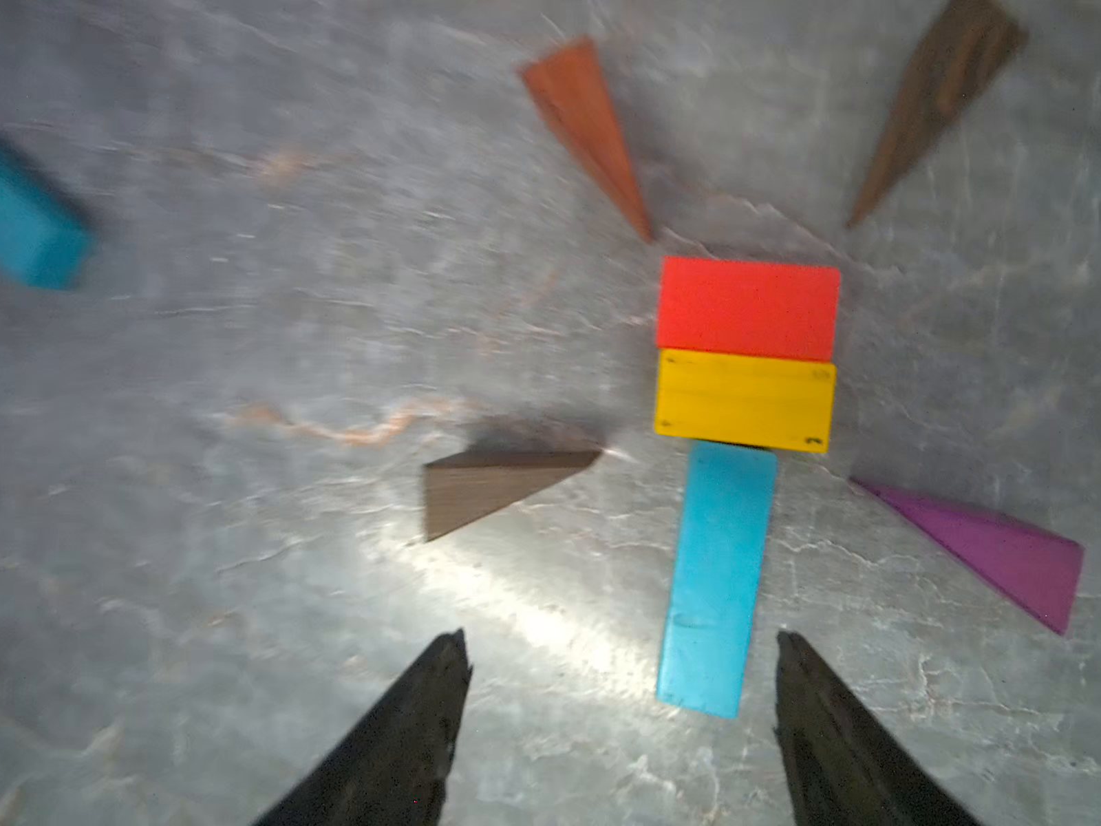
The real-world length of the yellow brick comes to approximately 58 mm.
From the look of it, the yellow brick is 159 mm from the camera.
